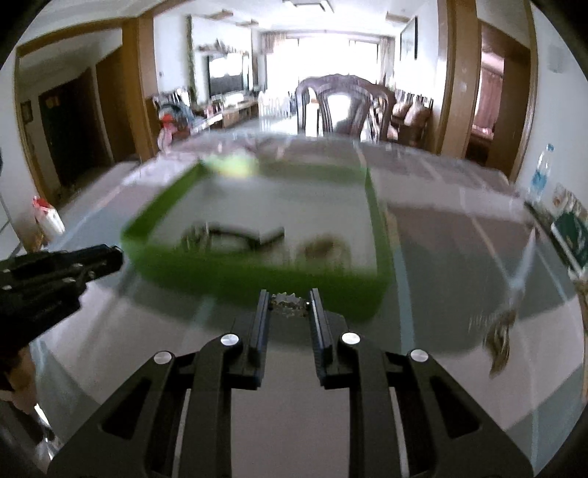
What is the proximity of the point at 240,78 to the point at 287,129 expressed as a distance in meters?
2.172

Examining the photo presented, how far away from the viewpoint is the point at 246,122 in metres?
4.010

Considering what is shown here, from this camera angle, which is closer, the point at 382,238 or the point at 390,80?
the point at 382,238

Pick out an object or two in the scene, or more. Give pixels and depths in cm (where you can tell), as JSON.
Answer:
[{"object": "green tray", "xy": [154, 213], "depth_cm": 25.9}, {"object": "water bottle", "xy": [542, 173]}, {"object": "green box", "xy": [573, 235]}]

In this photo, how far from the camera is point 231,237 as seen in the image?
28.2cm

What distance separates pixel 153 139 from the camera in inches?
101.67

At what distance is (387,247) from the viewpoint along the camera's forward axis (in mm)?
177

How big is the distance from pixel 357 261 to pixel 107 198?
57.5 cm

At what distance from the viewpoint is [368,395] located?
49 millimetres

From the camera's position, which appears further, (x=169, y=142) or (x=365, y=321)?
(x=169, y=142)

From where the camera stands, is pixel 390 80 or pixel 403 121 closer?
pixel 403 121

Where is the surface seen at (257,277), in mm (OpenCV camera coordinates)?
(-27, 31, 180)

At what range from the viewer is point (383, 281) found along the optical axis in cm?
15.9

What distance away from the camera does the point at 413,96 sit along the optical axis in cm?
244.3

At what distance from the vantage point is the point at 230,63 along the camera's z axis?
3.570m

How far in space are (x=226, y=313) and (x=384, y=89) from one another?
1.025 metres

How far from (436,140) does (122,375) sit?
8.277 feet

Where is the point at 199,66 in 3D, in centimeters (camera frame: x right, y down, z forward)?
(-159.4, -303.2, 286.6)
